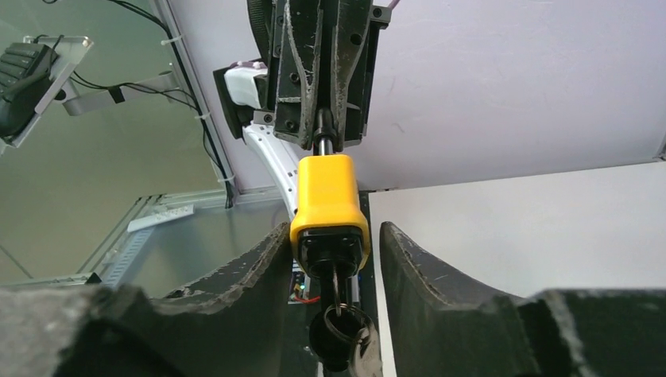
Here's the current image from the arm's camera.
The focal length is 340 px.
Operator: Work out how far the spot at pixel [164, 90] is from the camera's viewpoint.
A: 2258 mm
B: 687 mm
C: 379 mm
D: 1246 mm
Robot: B
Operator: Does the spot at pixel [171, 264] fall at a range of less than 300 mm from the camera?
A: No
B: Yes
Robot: A
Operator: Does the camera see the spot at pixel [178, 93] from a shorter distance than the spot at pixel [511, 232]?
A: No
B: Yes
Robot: A
